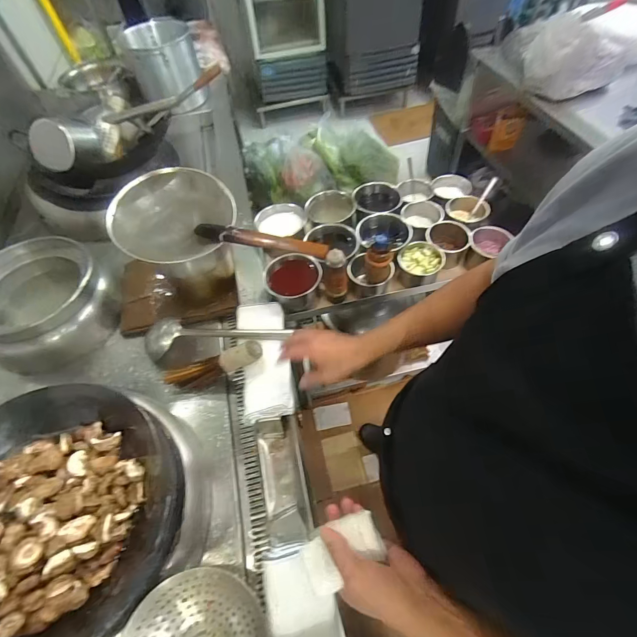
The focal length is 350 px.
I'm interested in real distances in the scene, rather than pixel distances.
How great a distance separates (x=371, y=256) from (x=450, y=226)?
32.9cm

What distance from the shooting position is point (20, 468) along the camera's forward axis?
0.659 metres

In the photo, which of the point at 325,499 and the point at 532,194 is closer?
the point at 325,499

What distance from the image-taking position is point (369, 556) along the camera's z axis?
1.455ft

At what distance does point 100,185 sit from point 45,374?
660mm

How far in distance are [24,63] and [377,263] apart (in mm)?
1984

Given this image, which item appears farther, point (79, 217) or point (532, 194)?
point (532, 194)

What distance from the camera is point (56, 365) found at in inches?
39.79

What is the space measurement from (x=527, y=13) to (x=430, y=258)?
2103 mm

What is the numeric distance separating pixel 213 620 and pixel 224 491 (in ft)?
0.742

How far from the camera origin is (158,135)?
1294 millimetres

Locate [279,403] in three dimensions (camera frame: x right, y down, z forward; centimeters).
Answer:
(-8.6, 18.7, 77.6)

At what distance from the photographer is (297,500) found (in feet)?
2.262

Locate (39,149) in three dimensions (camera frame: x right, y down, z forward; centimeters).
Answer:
(-88.4, -53.7, 112.0)

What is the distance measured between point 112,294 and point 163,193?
340 millimetres

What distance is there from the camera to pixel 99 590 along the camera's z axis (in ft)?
1.836

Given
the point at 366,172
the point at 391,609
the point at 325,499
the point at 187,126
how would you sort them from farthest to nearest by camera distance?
the point at 366,172
the point at 187,126
the point at 325,499
the point at 391,609

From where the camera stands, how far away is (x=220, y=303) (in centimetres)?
104.7

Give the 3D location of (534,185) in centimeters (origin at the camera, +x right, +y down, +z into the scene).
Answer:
(124.0, -76.5, 200.4)

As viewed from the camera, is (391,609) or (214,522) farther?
(214,522)

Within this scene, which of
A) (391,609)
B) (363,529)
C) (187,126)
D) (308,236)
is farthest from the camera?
(187,126)

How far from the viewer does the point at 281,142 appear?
2.194 meters

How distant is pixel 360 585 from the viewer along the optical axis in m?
0.419
